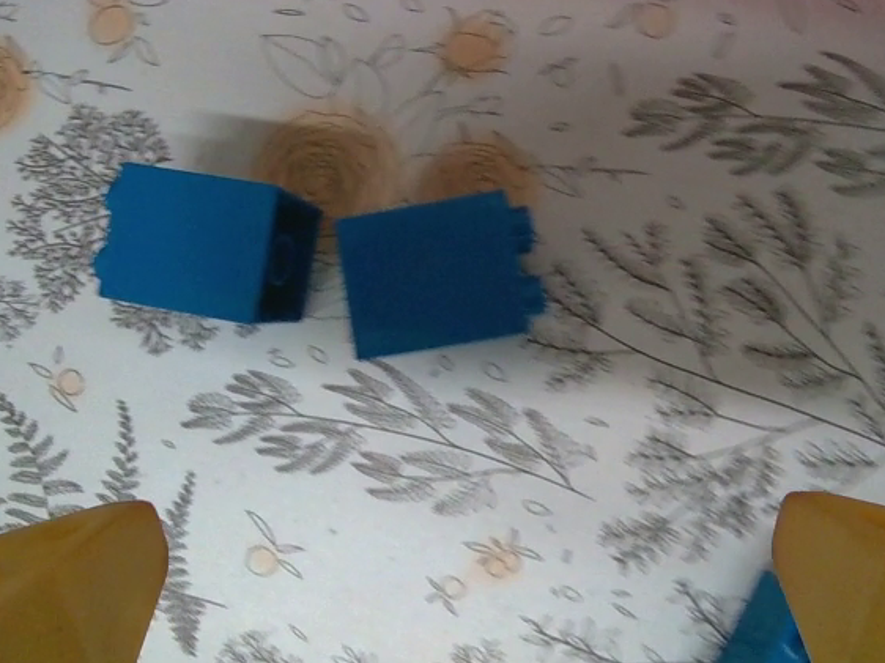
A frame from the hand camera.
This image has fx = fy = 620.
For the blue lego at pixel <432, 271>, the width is four centimetres.
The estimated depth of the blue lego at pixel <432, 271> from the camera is thirteen centimetres.
